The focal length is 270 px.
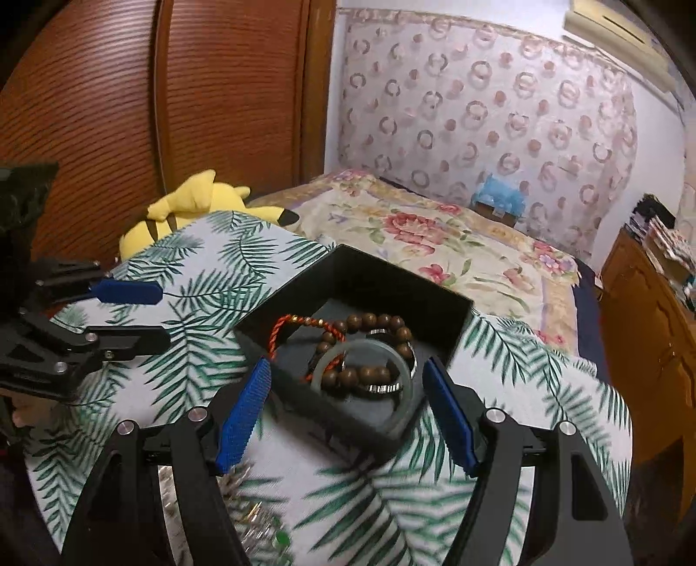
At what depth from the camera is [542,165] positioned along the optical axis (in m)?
1.30

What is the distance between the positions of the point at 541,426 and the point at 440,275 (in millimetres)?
677

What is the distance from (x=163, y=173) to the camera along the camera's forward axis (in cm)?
70.3

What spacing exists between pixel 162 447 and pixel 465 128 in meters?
2.06

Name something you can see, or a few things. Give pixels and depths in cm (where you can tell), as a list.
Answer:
- black box (305, 405)
- wooden wardrobe (174, 109): 60.2 cm
- pale green bangle (324, 364)
- brown bead bracelet (370, 322)
- red cord (283, 331)
- yellow plush toy (192, 205): 58.7 cm

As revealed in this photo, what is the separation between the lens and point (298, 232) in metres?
0.90

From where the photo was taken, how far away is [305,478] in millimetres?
144

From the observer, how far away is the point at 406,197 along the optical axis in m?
1.28

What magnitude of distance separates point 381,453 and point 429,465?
0.145ft

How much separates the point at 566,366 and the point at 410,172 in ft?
6.53

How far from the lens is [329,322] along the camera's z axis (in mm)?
242

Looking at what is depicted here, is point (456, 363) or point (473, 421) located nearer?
point (473, 421)

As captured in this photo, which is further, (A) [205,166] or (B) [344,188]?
(B) [344,188]

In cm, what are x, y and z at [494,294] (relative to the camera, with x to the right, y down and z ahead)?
(46.4, 0.3, 75.2)

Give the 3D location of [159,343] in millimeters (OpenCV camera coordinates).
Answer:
(-106, 28, 124)

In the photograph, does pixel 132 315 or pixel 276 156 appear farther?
pixel 276 156

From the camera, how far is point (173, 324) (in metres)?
0.23

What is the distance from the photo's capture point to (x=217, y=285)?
0.28 m
